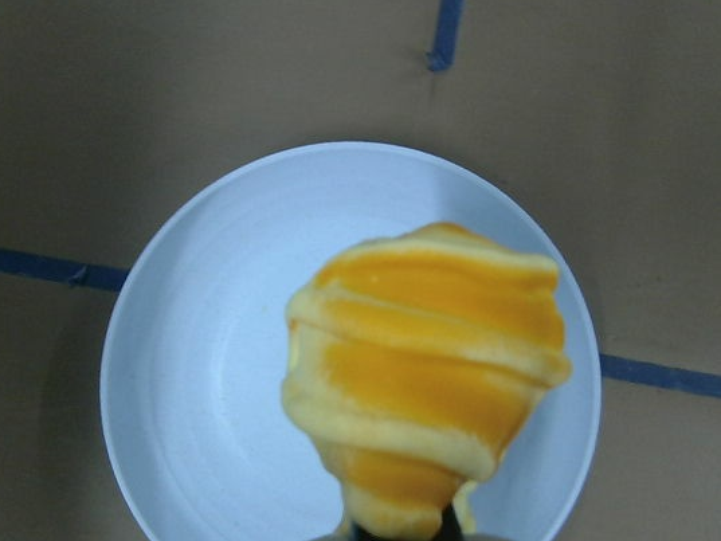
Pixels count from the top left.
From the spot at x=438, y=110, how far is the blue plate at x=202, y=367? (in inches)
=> about 6.0 inches
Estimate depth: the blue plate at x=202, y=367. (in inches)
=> about 10.5 inches
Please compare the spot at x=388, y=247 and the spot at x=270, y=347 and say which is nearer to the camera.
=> the spot at x=388, y=247
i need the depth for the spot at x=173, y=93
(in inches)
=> about 10.6 inches
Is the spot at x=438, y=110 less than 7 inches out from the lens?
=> no
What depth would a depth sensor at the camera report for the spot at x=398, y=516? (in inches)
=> about 5.0 inches
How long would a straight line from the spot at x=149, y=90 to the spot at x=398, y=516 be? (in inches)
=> about 8.4 inches
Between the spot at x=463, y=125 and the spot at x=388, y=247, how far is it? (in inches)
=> about 5.7 inches
